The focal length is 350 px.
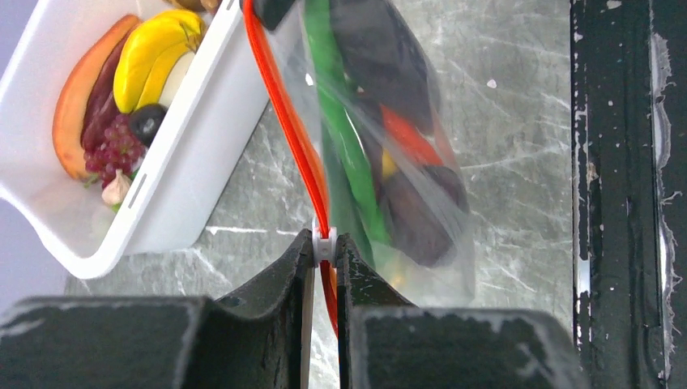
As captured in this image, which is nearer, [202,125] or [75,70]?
[202,125]

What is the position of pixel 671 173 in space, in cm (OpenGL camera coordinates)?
(28.4, 2.0, -29.9)

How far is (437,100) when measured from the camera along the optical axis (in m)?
0.39

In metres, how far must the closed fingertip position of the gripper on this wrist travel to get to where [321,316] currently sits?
0.28

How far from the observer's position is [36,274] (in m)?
0.53

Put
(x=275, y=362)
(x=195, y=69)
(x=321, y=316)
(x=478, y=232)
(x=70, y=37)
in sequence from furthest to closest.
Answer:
(x=70, y=37) > (x=321, y=316) > (x=478, y=232) > (x=195, y=69) > (x=275, y=362)

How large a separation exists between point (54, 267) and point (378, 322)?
2.293ft

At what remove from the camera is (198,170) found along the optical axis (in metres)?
0.40

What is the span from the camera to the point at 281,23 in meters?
0.14

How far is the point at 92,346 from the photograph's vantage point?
3.2 cm

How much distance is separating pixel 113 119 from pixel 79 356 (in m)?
0.60

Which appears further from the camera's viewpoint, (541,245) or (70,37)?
(70,37)

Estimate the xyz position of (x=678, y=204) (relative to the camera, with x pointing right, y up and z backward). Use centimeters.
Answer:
(28.5, -0.7, -29.3)

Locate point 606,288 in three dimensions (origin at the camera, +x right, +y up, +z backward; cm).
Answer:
(23.4, -8.2, -30.7)

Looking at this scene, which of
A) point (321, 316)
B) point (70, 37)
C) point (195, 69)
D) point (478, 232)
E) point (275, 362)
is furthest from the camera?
point (70, 37)

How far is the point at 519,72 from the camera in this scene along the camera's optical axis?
1.187ft

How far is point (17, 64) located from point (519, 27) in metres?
0.61

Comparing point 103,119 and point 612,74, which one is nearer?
point 612,74

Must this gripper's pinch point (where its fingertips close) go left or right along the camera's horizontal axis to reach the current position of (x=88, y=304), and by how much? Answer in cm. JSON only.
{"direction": "left", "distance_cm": 1.9}

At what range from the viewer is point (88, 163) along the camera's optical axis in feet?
1.61

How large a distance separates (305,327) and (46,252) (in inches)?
24.67

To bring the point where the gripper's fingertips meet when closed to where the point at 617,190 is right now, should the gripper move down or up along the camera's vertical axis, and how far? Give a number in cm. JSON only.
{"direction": "up", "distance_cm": 2.3}

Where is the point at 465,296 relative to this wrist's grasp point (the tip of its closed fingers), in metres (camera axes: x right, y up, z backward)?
(0.128, -0.081, -0.196)

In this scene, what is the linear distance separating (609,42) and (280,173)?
1.231 ft

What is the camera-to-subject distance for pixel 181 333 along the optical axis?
0.113 feet

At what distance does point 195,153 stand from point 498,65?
340 mm

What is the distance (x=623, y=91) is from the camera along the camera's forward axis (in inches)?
12.78
